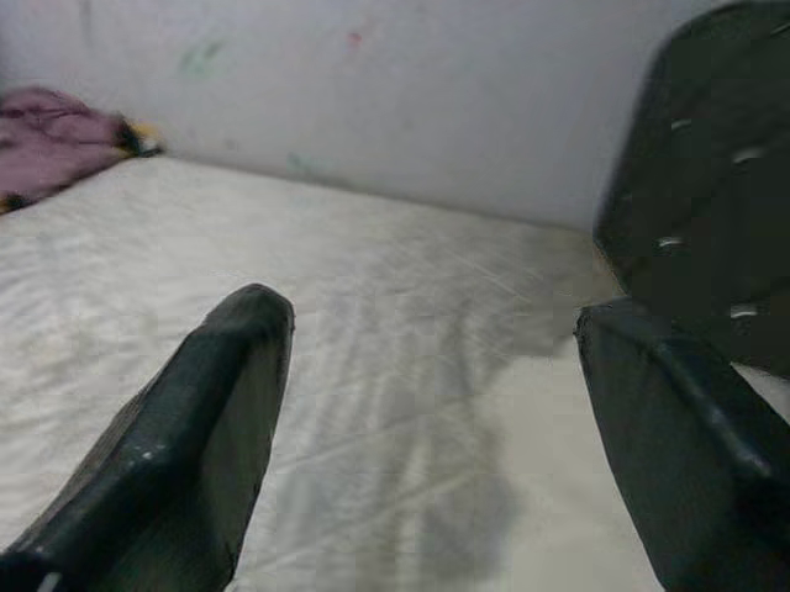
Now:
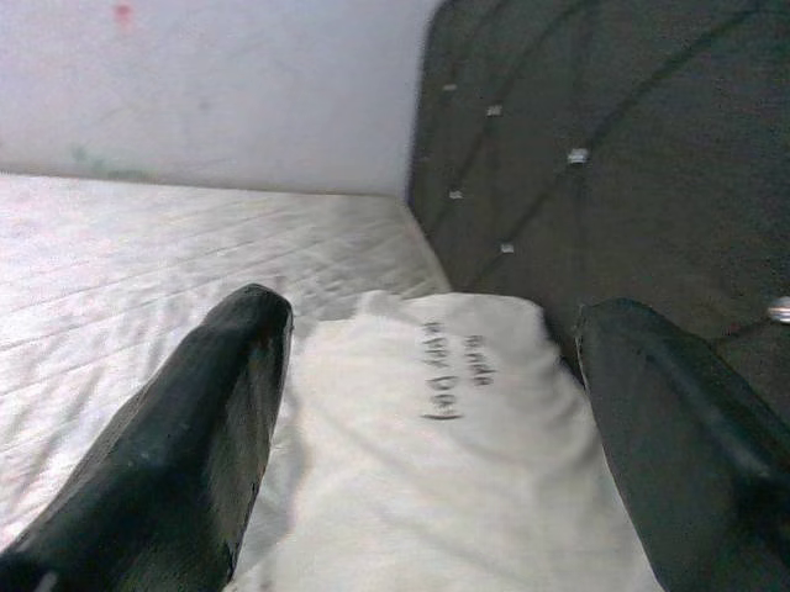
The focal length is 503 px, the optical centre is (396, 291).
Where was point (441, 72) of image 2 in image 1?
[667, 105]
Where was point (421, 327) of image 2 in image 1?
hidden
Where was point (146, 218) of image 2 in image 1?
[345, 225]
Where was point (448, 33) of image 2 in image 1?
[685, 66]
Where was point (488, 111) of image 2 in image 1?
[738, 154]
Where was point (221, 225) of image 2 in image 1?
[411, 239]
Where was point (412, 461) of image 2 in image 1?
hidden
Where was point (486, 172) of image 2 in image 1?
[723, 221]
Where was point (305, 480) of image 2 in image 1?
[514, 525]
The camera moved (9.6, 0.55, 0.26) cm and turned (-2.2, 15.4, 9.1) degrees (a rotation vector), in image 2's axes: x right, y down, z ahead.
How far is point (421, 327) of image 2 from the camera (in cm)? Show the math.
Same point in image 1: hidden, so can't triangulate
Estimated depth ≈ 58.2 cm
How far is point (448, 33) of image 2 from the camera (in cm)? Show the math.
Same point in image 1: (685, 66)
Lens distortion: small
Corrected for the turn = (685, 66) rotated by (2.2, -15.4, -9.1) degrees = (494, 36)
Parallax in x = 494 - 448 = 46 px
Pixels from centre = 494 - 396 = 98 px
Depth = (focal length × move right - pixels from centre × move ahead) / parallax = (503 × 9.6 - 98 × 0.26) / 46 = (4828.8 - 25.48) / 46 = 4803.32 / 46 = 104.4 cm
